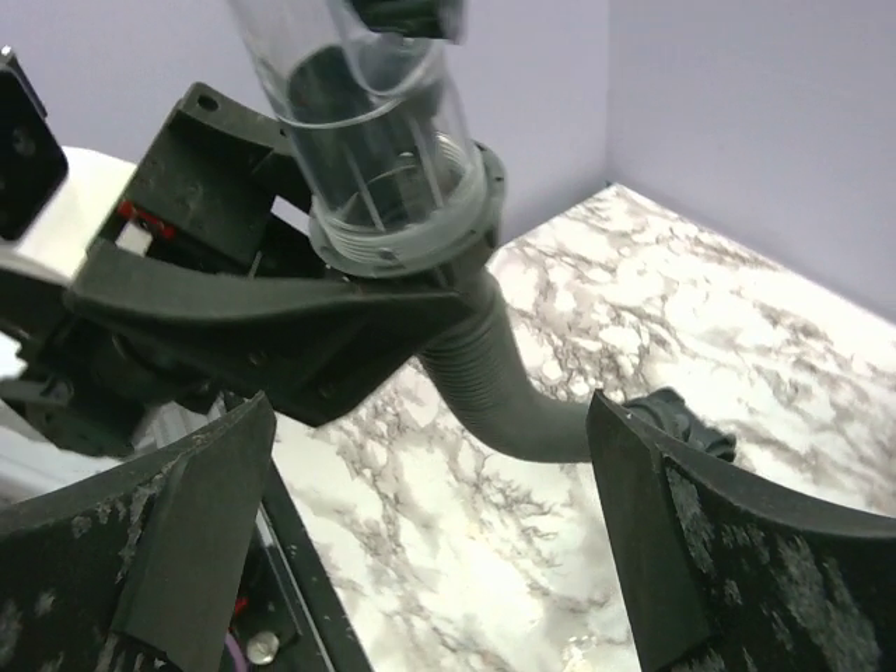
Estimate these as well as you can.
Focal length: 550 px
* **left or right the ribbed hose located at (x=473, y=367):** right
* **fingertip plane to the ribbed hose located at (x=473, y=367):** 4 cm
